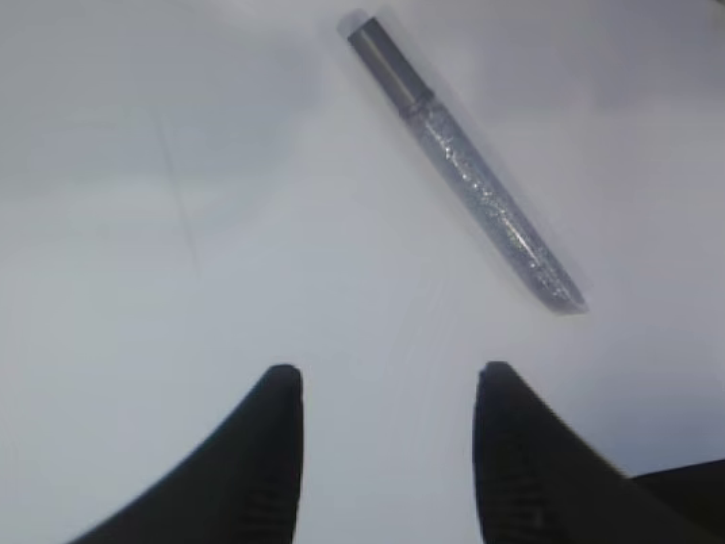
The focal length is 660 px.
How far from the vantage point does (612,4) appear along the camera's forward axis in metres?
0.224

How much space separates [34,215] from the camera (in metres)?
0.229

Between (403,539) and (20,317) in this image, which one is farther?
(403,539)

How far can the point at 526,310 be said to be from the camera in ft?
0.840

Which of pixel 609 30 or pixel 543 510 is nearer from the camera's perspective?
pixel 543 510

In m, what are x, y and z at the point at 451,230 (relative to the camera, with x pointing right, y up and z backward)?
(0.033, 0.015, -0.244)

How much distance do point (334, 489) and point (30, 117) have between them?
0.176 meters

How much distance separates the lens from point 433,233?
243mm

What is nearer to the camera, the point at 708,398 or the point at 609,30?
the point at 609,30

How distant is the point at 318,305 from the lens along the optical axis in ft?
0.813

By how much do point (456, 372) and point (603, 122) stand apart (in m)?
0.109

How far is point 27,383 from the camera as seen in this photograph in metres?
0.247

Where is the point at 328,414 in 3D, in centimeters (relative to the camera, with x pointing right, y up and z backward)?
(-1.3, -5.5, -26.2)

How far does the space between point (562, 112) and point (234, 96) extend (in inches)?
4.52

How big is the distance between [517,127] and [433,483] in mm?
145

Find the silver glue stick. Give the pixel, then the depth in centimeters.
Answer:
(468, 184), 22.9 centimeters

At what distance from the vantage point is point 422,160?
235 millimetres

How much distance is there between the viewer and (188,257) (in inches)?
9.37
